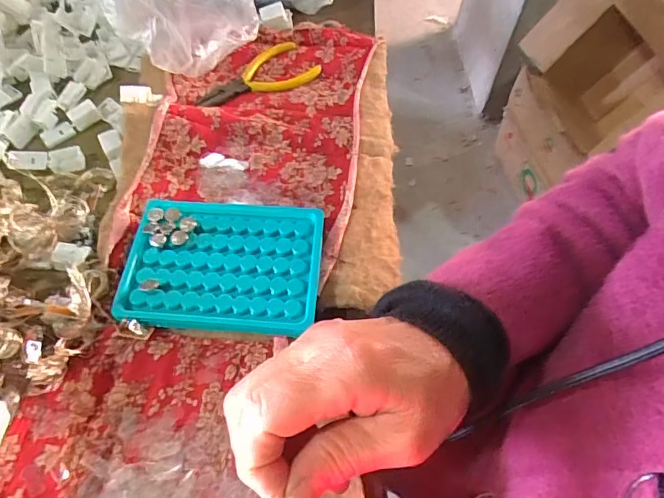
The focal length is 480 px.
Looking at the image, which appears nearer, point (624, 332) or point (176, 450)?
point (624, 332)

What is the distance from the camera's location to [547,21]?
109.0cm

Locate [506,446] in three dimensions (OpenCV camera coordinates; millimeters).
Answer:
(113, 127, 308)

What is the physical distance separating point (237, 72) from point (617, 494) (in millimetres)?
438

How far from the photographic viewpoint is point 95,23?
502mm

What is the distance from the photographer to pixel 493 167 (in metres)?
1.32

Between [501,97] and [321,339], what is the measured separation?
130.9 cm

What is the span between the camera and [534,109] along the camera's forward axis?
115.3cm

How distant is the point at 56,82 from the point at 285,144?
0.789ft

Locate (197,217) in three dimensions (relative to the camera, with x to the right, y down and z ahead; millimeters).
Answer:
(-99, -23, 352)

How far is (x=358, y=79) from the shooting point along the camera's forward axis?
453 mm

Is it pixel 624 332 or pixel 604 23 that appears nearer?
pixel 624 332

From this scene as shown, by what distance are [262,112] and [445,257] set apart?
2.681 ft

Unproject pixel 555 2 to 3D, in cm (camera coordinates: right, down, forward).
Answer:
(49.3, -54.3, 105.2)

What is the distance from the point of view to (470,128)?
1425 mm

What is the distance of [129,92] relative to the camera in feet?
1.32

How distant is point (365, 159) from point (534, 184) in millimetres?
870

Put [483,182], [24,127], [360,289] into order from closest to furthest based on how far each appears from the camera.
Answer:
[360,289], [24,127], [483,182]

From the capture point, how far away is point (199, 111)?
41.4 cm

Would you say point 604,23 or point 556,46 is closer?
point 604,23

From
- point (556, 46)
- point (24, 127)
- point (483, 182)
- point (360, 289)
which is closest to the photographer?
point (360, 289)

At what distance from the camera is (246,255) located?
33.7cm

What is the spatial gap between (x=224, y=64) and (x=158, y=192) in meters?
0.16
